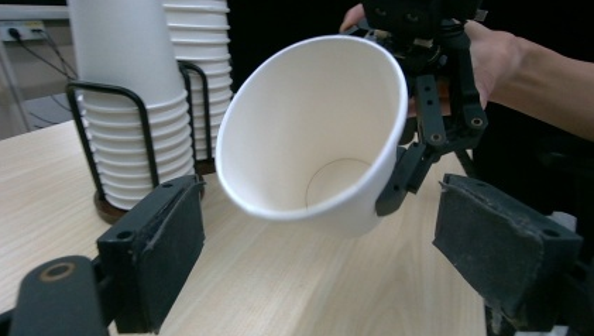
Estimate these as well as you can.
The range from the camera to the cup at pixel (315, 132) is 7.1 in.
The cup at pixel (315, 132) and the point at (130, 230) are 5.1 in apart.
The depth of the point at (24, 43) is 54.0 in.
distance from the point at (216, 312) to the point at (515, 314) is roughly 7.7 in
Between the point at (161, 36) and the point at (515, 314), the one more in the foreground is the point at (515, 314).
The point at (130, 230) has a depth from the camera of 2.6 in.
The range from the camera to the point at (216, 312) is 8.5 in.
